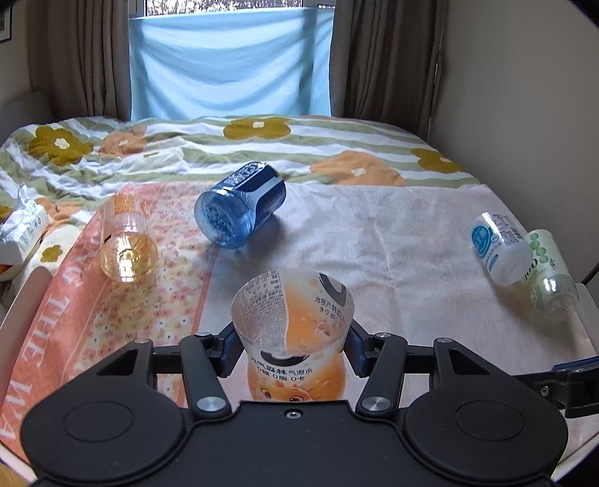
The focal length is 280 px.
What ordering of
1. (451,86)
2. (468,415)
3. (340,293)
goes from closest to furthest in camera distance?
1. (468,415)
2. (340,293)
3. (451,86)

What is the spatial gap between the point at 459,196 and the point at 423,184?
1.335ft

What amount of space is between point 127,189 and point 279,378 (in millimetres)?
375

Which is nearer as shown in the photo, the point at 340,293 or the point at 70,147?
the point at 340,293

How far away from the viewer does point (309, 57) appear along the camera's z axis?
3.935 feet

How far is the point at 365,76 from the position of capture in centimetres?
115.8

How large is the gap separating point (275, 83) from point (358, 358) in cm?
154.0

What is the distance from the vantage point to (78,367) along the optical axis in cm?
16.9

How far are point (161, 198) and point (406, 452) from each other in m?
0.38

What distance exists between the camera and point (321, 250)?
0.28m

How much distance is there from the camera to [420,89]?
45.22 inches

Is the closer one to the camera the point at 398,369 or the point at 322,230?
the point at 398,369

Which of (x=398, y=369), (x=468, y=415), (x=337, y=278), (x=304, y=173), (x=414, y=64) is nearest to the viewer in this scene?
(x=468, y=415)

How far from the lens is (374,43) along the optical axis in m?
1.02

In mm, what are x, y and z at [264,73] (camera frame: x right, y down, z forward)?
(-152, -988, 1236)

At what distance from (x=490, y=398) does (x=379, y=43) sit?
4.911ft

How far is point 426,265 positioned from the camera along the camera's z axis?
276 mm

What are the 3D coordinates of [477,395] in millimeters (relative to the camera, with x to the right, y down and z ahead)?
(49, 36, 56)

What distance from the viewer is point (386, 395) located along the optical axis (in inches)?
2.49

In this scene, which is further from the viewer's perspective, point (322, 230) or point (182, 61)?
point (182, 61)

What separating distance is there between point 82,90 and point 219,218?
4.919ft

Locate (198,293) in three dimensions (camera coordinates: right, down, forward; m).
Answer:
(-0.085, 0.030, 0.238)

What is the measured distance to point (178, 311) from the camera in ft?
0.73
